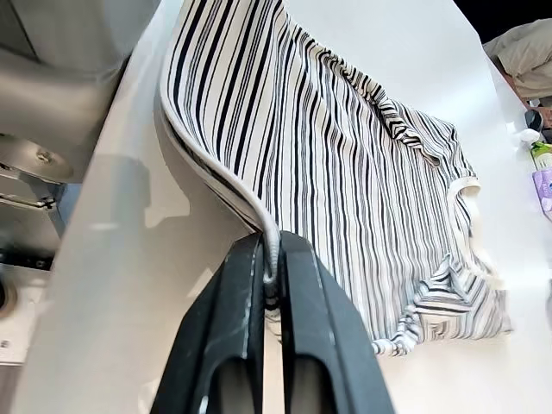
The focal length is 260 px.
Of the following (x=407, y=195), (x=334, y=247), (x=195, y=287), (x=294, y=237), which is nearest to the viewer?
(x=294, y=237)

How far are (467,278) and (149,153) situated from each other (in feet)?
1.06

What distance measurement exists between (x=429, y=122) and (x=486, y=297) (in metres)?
0.23

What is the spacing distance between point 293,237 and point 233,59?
0.17 m

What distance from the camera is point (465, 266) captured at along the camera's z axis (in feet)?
0.97

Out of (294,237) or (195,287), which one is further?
(195,287)

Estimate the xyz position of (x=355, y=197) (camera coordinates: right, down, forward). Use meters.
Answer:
(0.073, -0.022, 0.236)

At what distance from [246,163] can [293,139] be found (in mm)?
56

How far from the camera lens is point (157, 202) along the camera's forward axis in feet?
0.51

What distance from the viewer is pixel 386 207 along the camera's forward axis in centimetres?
26.0

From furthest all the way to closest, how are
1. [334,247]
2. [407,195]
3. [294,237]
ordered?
[407,195]
[334,247]
[294,237]

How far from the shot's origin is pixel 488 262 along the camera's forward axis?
12.98 inches

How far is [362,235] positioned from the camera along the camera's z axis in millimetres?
225

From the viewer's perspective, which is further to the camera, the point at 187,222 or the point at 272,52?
the point at 272,52

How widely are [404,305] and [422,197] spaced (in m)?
0.14

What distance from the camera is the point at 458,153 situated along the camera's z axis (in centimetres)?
38.3

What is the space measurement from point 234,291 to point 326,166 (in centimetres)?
18.2

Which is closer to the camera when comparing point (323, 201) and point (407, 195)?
point (323, 201)

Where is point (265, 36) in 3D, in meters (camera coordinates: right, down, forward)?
(-0.008, -0.153, 0.217)

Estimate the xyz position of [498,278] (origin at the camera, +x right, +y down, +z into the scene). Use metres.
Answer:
(0.271, 0.069, 0.317)

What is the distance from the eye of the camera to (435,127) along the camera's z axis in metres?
0.37

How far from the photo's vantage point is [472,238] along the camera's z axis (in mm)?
335

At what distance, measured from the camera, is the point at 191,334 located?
0.06 meters
